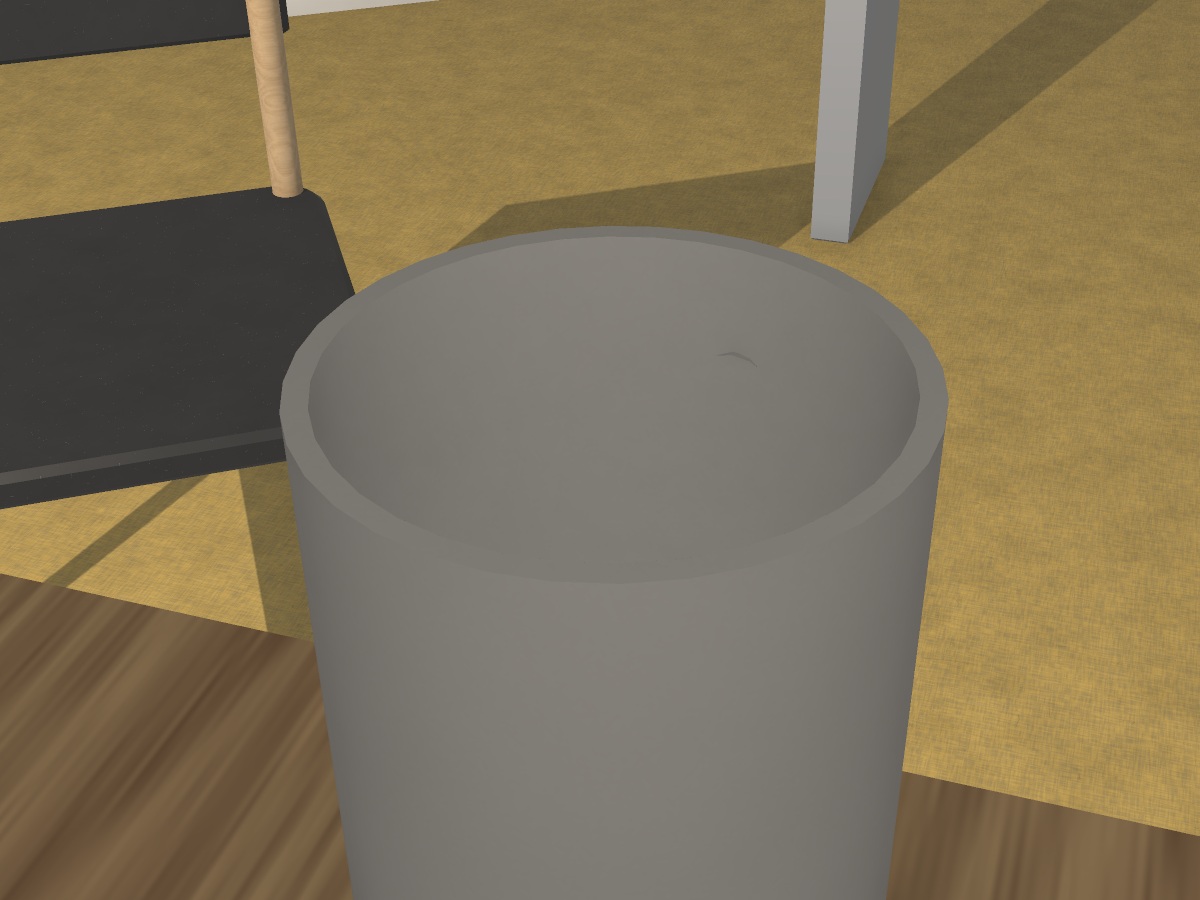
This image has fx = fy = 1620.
Query: Could you estimate how far the mug @ [616, 669] is from the camera?
Result: I'd estimate 15.4 cm.
Query: Where along the depth axis is the surface at [794, 4], counting from the camera?
Result: I'd estimate 323.5 cm.
Query: How far is the surface at [952, 609] from where the picture was taken?
Result: Around 169.8 cm.
